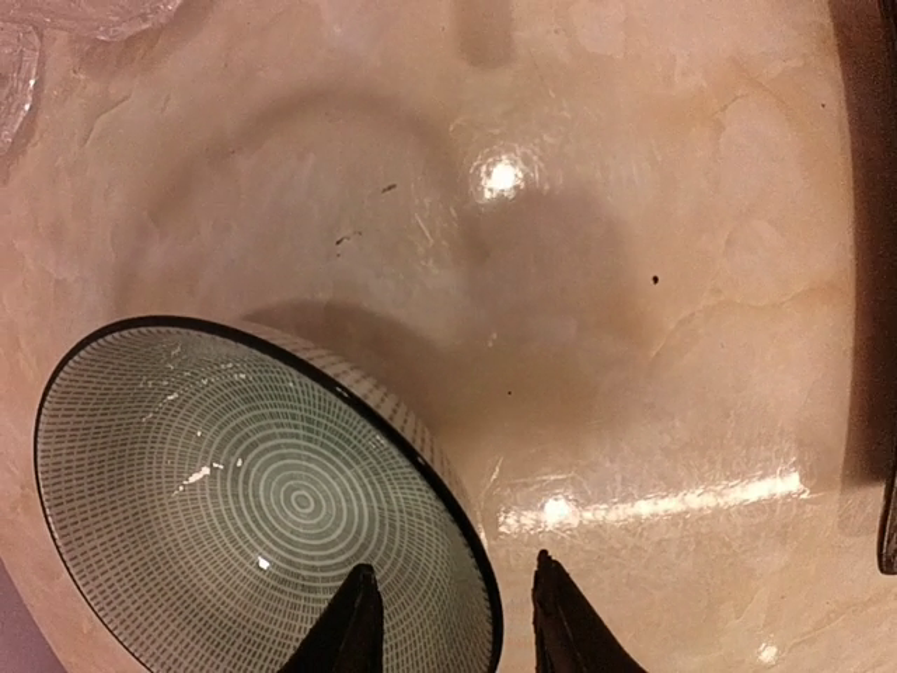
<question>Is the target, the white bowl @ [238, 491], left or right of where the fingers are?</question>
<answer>left</answer>
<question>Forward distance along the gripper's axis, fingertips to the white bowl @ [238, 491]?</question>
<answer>around 37 mm</answer>
